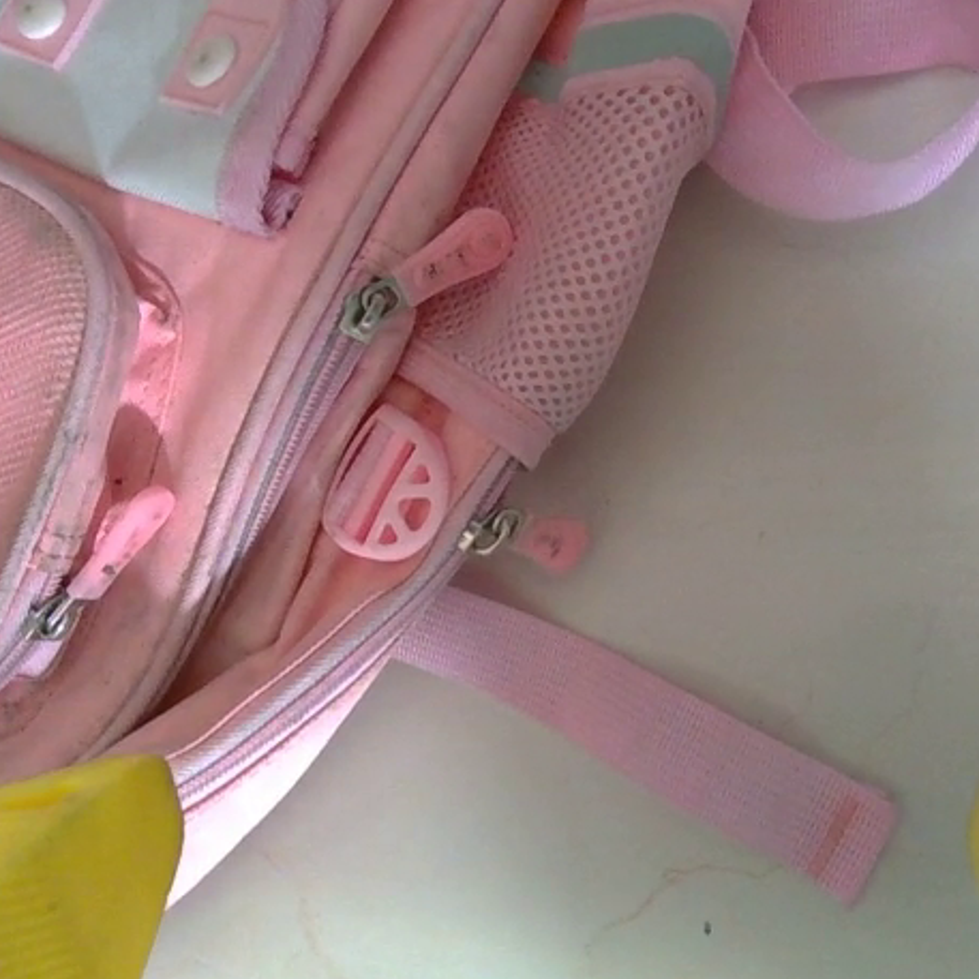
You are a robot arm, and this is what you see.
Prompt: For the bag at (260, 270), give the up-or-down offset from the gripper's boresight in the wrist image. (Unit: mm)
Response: up 34

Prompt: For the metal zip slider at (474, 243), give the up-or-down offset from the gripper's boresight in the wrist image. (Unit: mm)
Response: up 40

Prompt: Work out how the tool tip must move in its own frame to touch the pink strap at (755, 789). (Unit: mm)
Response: right 44; down 79; forward 80

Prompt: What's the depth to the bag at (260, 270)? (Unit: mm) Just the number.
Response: 190

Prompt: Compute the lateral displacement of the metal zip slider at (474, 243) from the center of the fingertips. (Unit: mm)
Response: left 22

